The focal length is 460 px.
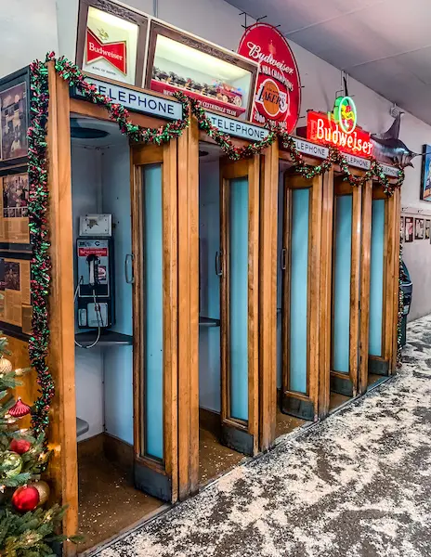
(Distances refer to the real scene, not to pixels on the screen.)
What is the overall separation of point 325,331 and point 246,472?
1686 millimetres

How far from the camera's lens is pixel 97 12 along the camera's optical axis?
260cm

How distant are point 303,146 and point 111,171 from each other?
1731mm

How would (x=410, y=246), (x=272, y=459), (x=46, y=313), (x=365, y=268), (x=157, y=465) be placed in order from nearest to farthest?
(x=46, y=313) → (x=157, y=465) → (x=272, y=459) → (x=365, y=268) → (x=410, y=246)

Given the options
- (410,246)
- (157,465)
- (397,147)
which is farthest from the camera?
(410,246)

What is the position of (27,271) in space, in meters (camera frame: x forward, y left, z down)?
(2.51, 1.02, -0.04)

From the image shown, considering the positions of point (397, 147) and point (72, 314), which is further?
point (397, 147)

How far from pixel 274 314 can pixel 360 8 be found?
330 centimetres

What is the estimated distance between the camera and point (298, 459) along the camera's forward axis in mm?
3854

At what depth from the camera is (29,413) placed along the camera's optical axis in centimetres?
257

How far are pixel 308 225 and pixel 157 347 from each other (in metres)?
2.16

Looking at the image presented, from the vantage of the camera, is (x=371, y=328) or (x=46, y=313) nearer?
(x=46, y=313)

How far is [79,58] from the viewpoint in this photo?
8.50 feet

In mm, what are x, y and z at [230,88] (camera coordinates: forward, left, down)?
(3641, -121, -1494)

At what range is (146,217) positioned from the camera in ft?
10.8

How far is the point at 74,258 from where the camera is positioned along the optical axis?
3650 mm

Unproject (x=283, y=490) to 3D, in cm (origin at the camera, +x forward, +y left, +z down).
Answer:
(336, -50, 154)

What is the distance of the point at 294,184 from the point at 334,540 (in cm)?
318

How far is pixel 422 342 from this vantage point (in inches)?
320

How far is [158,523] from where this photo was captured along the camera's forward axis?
117 inches

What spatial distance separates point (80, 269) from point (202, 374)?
1731 mm

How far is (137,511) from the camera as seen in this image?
3096 millimetres

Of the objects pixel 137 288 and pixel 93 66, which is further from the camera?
pixel 137 288
